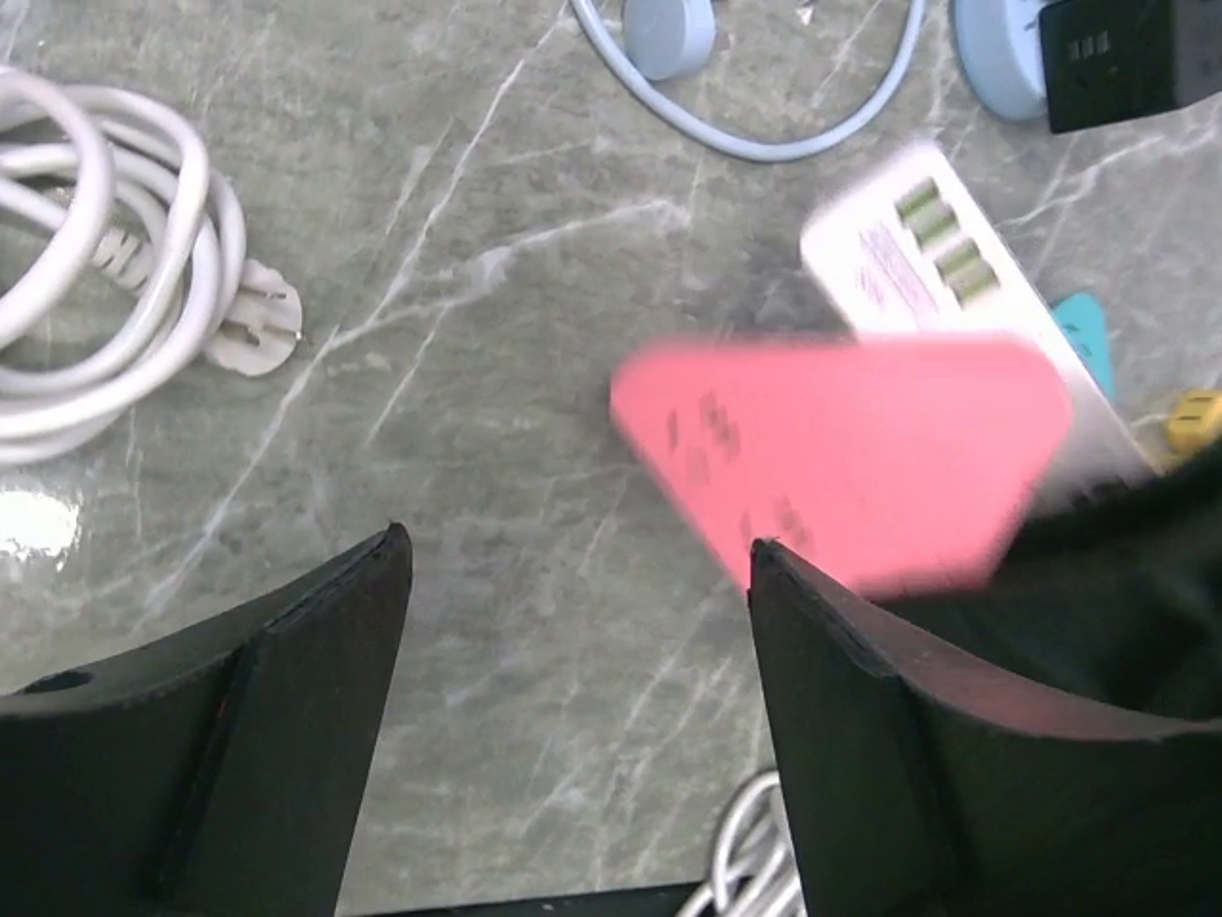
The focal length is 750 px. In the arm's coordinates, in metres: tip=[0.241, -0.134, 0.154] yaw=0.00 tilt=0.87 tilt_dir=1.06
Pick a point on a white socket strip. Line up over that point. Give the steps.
White socket strip: at (927, 239)
Going straight down, the gripper lands at: (395, 458)
Gap right in the image ≈ 0.130 m
Gap up in the image ≈ 0.073 m
Image right, in the arm's axes = (cos(yaw), sin(yaw)) = (cos(0.00), sin(0.00)) = (1.000, 0.000)
Image up, in the arm's axes = (-sin(yaw), cos(yaw)) = (0.000, 1.000)
Move = gap right · image right + gap up · image up = 0.130 · (1.000, 0.000) + 0.073 · (0.000, 1.000) = (0.130, 0.073) m
Target = tip + move = (0.241, -0.134) + (0.130, 0.073) = (0.371, -0.061) m
Length of the move = √(0.130² + 0.073²) = 0.149 m
Lined up before moving (within 0.02 m)? 0.149 ≥ 0.02, so no
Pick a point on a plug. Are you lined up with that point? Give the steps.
Plug: at (256, 321)
Going straight down, the gripper lands at: (395, 458)
Gap right in the image ≈ -0.046 m
Gap up in the image ≈ 0.047 m
Image right, in the arm's axes = (cos(yaw), sin(yaw)) = (cos(0.00), sin(0.00)) = (1.000, 0.000)
Image up, in the arm's axes = (-sin(yaw), cos(yaw)) = (0.000, 1.000)
Move = gap right · image right + gap up · image up = -0.046 · (1.000, 0.000) + 0.047 · (0.000, 1.000) = (-0.046, 0.047) m
Target = tip + move = (0.241, -0.134) + (-0.046, 0.047) = (0.195, -0.087) m
Length of the move = √((-0.046)² + 0.047²) = 0.066 m
Lined up (within 0.02 m)? 0.066 ≥ 0.02, so no
